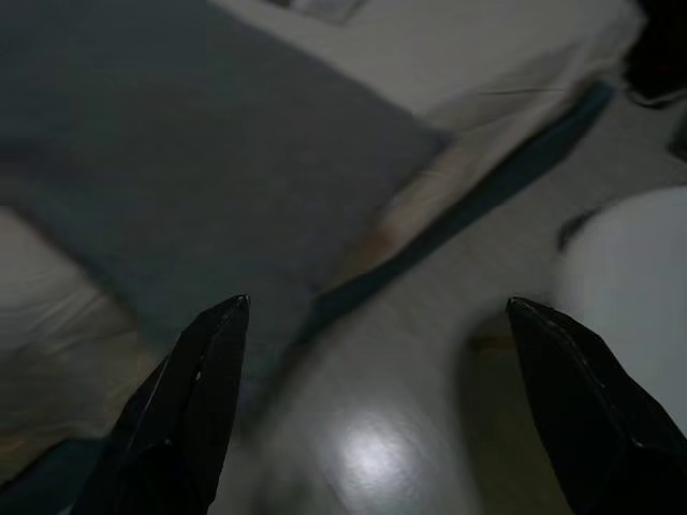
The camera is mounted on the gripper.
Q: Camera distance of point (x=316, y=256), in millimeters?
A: 317 millimeters
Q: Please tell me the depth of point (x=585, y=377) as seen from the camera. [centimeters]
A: 7.9 centimeters
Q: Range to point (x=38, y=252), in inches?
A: 14.7 inches
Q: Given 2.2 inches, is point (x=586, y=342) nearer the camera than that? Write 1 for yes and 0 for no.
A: 0
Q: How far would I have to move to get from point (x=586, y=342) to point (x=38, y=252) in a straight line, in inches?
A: 16.8 inches
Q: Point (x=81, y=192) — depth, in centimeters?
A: 30.6 centimeters
